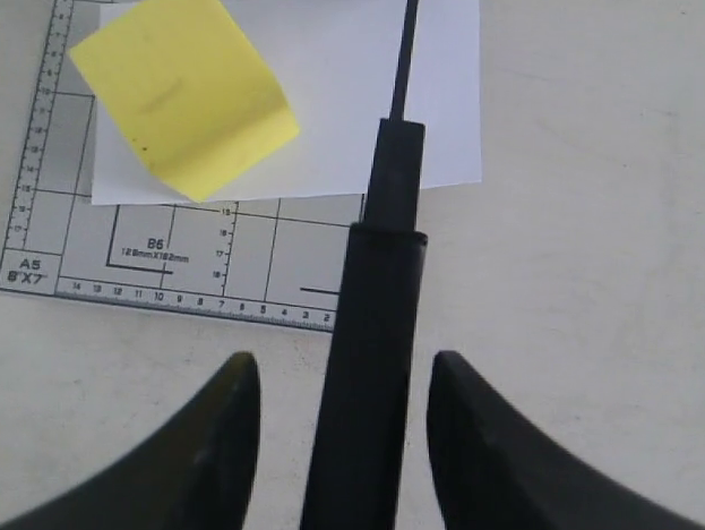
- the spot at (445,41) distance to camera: 303 mm
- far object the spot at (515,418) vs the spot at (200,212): the spot at (200,212)
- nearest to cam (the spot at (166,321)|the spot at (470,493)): the spot at (470,493)
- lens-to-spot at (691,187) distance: 287 mm
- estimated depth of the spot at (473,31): 303 mm
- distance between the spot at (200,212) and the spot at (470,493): 206 mm
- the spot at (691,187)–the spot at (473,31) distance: 139 mm
